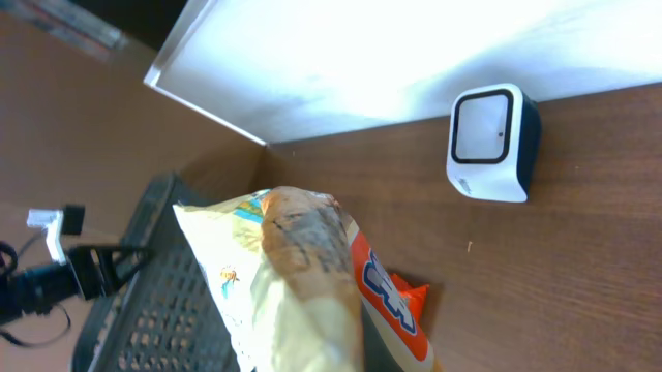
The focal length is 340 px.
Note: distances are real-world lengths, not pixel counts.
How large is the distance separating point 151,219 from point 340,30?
460 mm

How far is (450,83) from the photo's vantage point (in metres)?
0.48

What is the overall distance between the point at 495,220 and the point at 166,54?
2.274 feet

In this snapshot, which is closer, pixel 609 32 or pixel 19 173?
pixel 609 32

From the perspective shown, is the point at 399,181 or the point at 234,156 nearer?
the point at 399,181

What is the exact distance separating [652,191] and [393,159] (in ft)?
1.14

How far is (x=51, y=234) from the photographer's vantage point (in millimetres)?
443

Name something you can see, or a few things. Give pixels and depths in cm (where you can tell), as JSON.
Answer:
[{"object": "bag", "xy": [300, 279]}, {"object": "scanner", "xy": [491, 140], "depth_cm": 38.5}]

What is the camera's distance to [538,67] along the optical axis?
39.0 cm

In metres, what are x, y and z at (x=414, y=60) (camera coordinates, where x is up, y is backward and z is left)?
(0.170, -0.457, -0.118)

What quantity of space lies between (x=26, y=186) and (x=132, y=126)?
10.11 inches

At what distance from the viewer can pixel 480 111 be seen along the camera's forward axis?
0.40 metres

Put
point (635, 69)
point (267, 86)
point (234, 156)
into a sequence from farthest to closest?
point (234, 156), point (267, 86), point (635, 69)

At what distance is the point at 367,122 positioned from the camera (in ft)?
2.24

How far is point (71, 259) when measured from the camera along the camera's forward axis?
43.6 cm

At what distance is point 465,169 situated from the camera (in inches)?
16.05

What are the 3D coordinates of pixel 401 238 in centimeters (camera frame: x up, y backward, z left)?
(-8.3, -51.8, -11.4)

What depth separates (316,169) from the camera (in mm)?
790
